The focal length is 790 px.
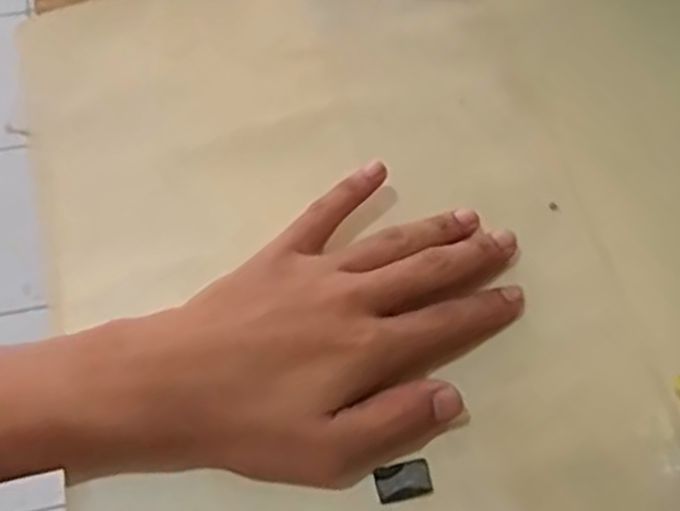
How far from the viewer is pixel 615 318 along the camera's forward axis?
381mm

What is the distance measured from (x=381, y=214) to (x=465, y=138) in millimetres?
67

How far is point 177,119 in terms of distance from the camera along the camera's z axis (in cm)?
40.8

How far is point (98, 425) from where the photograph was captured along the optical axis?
0.307 m

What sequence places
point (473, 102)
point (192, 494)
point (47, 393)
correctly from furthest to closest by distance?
point (473, 102)
point (192, 494)
point (47, 393)

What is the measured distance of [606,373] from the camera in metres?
0.368

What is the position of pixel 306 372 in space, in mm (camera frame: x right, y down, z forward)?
(-14, 47, 317)

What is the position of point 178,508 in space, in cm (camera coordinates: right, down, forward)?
(-6.7, 10.5, 33.1)

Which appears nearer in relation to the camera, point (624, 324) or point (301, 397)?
point (301, 397)

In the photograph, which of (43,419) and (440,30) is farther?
(440,30)

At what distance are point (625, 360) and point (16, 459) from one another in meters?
0.269

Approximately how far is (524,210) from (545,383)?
0.290ft

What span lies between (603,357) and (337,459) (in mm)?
139

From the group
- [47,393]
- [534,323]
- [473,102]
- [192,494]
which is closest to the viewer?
[47,393]

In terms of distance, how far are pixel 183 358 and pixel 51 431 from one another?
0.058 meters

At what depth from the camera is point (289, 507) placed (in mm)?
331

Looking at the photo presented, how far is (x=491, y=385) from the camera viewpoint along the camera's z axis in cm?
36.0

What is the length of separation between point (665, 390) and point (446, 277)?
0.367 ft

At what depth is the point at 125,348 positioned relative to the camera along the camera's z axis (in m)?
0.313

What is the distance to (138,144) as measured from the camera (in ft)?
1.317

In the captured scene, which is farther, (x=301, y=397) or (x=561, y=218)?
(x=561, y=218)

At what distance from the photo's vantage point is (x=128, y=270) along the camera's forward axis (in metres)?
0.378

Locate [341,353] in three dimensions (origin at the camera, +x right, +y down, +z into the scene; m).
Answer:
(0.001, 0.039, 0.322)
